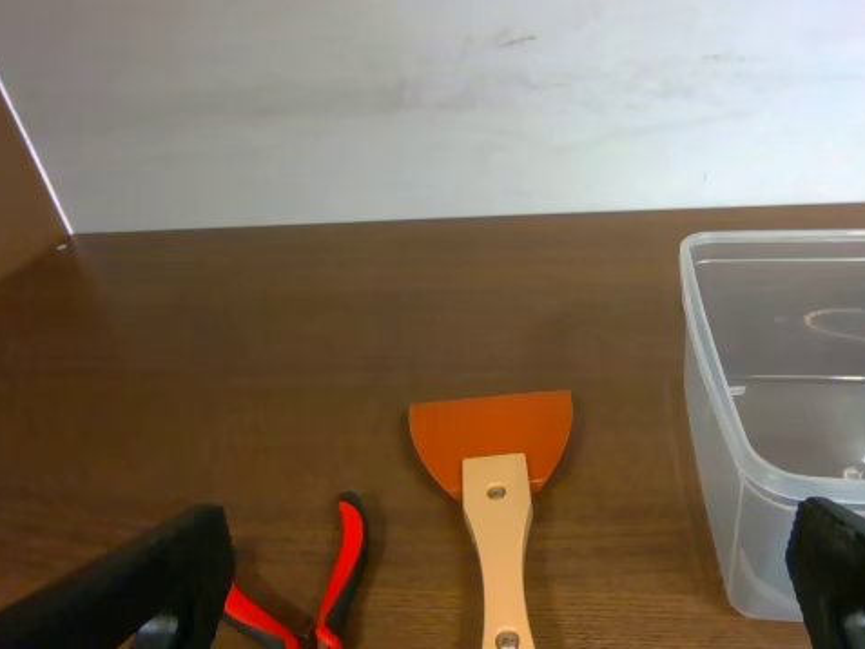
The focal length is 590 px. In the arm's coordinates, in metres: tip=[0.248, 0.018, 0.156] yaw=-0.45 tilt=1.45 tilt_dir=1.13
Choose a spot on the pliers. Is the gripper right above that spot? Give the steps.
Pliers: pixel (245, 613)
Where the gripper would land: below the picture
Offset right in the picture ≈ -0.126 m
Offset up in the picture ≈ 0.082 m
Picture right, in the arm's axes = (cos(yaw), sin(yaw)) = (cos(-0.45), sin(-0.45)) = (0.900, -0.435)
Picture up, in the arm's axes = (-sin(yaw), cos(yaw)) = (0.435, 0.900)
Move = offset right · picture right + offset up · picture up = -0.126 · (0.900, -0.435) + 0.082 · (0.435, 0.900) = (-0.078, 0.129) m
Goal = tip + move = (0.248, 0.018) + (-0.078, 0.129) = (0.170, 0.147) m
Distance to move = √((-0.078)² + 0.129²) = 0.151 m
Lined up (within 0.02 m)? 0.151 ≥ 0.02, so no
